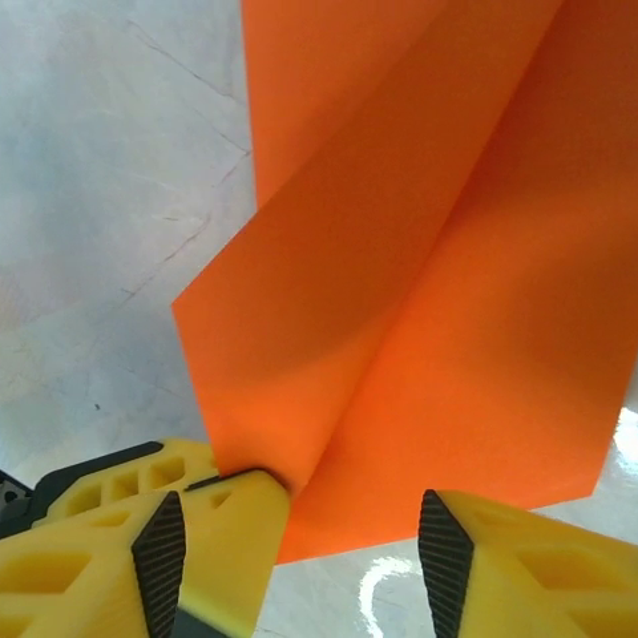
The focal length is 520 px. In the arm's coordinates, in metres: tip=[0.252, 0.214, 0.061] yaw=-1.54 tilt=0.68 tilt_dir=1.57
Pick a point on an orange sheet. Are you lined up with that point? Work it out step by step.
Orange sheet: pixel (386, 346)
Spot straight below the gripper: (427, 395)
Error right in the picture ≈ -0.013 m
Error up in the picture ≈ 0.009 m
Picture right, in the arm's axes = (cos(yaw), sin(yaw)) = (cos(-1.54), sin(-1.54)) = (0.031, -1.000)
Picture up, in the arm's axes = (-sin(yaw), cos(yaw)) = (1.000, 0.031)
Move = error right × picture right + error up × picture up = -0.013 × (0.031, -1.000) + 0.009 × (1.000, 0.031) = (0.009, 0.013) m
Target = tip + move = (0.252, 0.214) + (0.009, 0.013) = (0.261, 0.227) m
Length of the move = √(0.009² + 0.013²) = 0.016 m
Lined up (within 0.02 m)? 0.016 < 0.02, so yes
